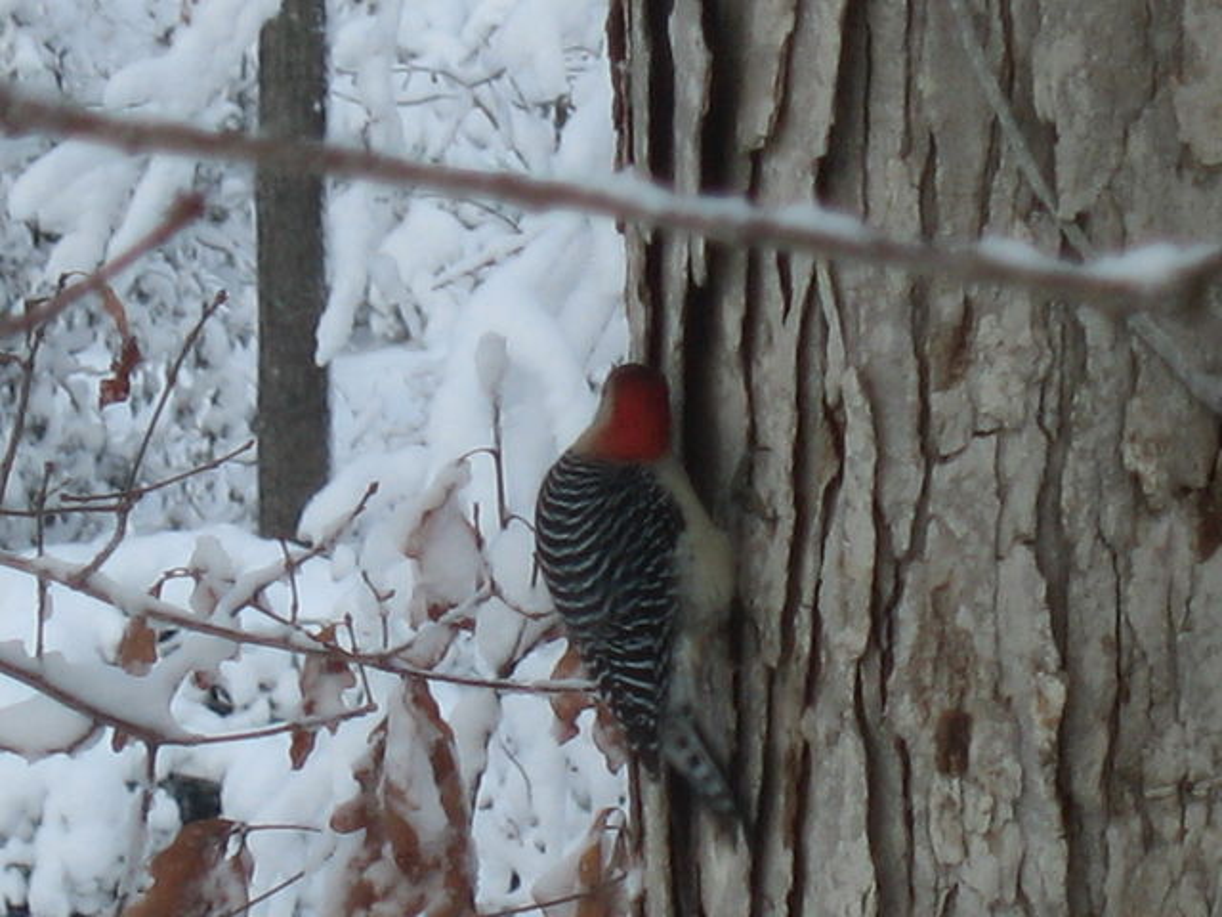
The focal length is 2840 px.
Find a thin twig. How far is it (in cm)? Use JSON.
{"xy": [146, 440], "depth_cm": 123.7}
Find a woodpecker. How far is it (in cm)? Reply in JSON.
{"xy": [638, 577], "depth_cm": 130.0}
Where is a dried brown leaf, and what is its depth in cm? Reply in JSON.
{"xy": [125, 352], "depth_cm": 139.4}
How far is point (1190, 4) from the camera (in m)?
0.988
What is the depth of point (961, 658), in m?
1.042
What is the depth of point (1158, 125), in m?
0.996
